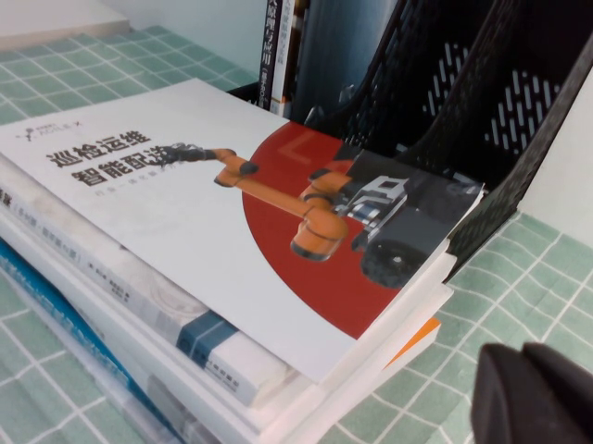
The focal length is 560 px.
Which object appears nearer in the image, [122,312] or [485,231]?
[122,312]

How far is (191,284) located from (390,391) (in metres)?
0.17

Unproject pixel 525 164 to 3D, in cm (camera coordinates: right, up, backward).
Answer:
(22.4, 6.1, -53.4)

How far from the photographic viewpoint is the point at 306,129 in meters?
0.48

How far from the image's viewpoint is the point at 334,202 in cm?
38.8

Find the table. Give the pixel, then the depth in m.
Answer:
(519, 268), 0.544 m

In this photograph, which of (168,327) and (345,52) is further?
(345,52)

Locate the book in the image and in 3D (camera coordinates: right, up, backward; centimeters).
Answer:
(186,213), at (-6.6, 1.0, -36.1)

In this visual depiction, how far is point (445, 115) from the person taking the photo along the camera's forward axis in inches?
21.74

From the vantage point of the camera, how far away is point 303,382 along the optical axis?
0.905 feet

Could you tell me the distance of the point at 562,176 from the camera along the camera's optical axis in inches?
23.41

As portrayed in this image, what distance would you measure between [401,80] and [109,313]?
1.386ft

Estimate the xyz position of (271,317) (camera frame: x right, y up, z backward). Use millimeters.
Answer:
(-9, -47, -293)

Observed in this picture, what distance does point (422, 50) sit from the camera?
60.6cm

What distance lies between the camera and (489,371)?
104 mm

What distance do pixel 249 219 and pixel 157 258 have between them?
0.07 metres

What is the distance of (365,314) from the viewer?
30.2 cm

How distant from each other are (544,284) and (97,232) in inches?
16.19
